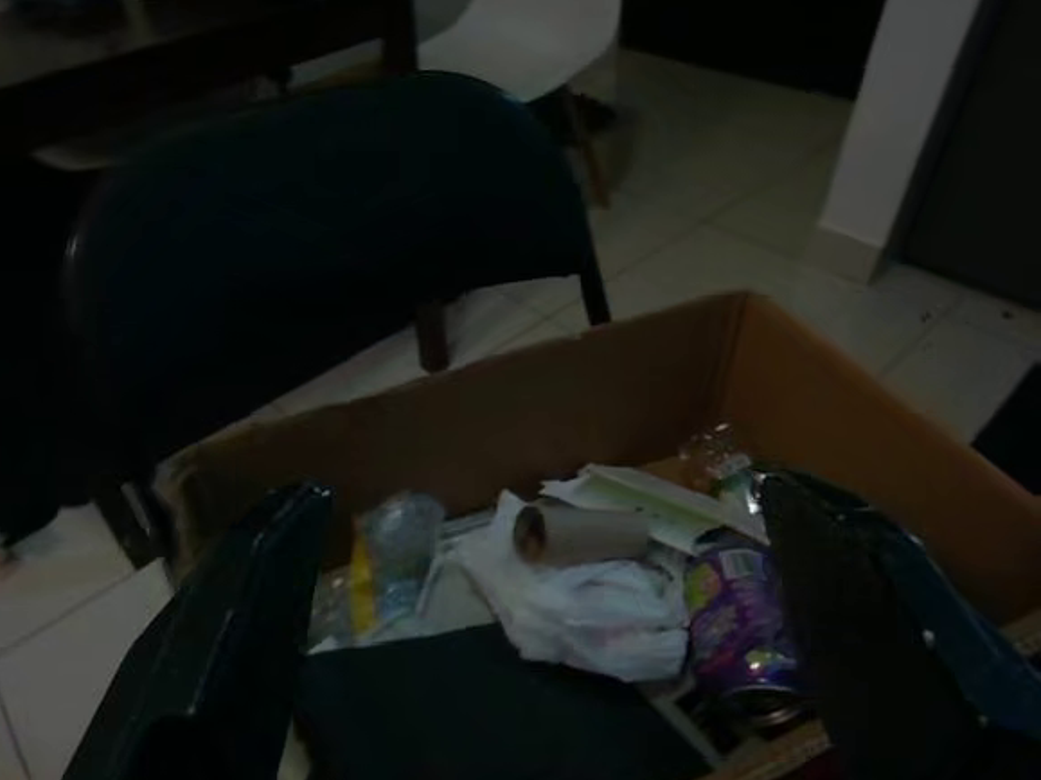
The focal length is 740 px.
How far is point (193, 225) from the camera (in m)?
0.532
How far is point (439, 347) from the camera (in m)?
1.350
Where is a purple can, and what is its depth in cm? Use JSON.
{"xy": [743, 655], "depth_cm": 46.5}
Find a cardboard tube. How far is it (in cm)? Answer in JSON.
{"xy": [551, 536], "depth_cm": 49.5}
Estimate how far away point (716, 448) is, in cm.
63.7
